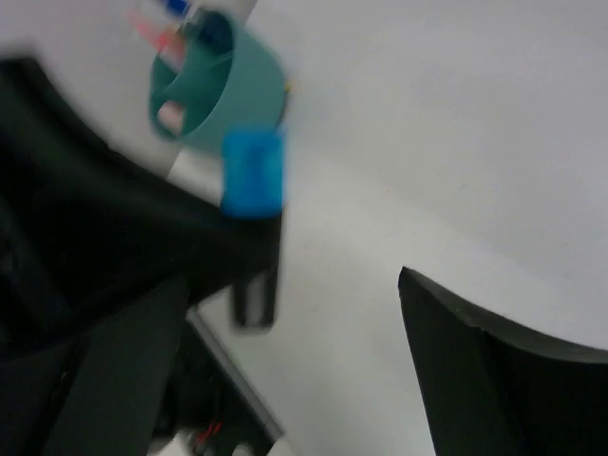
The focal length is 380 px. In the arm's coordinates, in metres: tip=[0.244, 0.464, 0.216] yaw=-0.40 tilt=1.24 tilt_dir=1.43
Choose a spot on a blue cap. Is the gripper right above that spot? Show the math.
Blue cap: at (252, 152)
Where the gripper would land: (447, 307)
Gap right in the image: about -0.004 m
Gap up in the image: about 0.049 m
Image right, in the arm's axes = (cos(yaw), sin(yaw)) = (cos(-0.40), sin(-0.40)) = (0.921, -0.389)
Image up, in the arm's axes = (-sin(yaw), cos(yaw)) = (0.389, 0.921)
Move = gap right * image right + gap up * image up = -0.004 * (0.921, -0.389) + 0.049 * (0.389, 0.921) = (0.015, 0.047) m
New position = tip + move = (0.244, 0.464) + (0.015, 0.047) = (0.259, 0.511) m
Distance to move = sqrt(0.015^2 + 0.047^2) = 0.049 m
Lined up (within 0.02 m)? 0.049 >= 0.02, so no
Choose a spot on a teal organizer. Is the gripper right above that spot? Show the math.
Teal organizer: at (226, 90)
Where the gripper would land: (447, 307)
Gap right in the image: about -0.142 m
Gap up in the image: about 0.197 m
Image right, in the arm's axes = (cos(yaw), sin(yaw)) = (cos(-0.40), sin(-0.40)) = (0.921, -0.389)
Image up, in the arm's axes = (-sin(yaw), cos(yaw)) = (0.389, 0.921)
Move = gap right * image right + gap up * image up = -0.142 * (0.921, -0.389) + 0.197 * (0.389, 0.921) = (-0.054, 0.237) m
New position = tip + move = (0.244, 0.464) + (-0.054, 0.237) = (0.190, 0.701) m
Distance to move = sqrt((-0.054)^2 + 0.237^2) = 0.243 m
Lined up (within 0.02 m)? 0.243 >= 0.02, so no
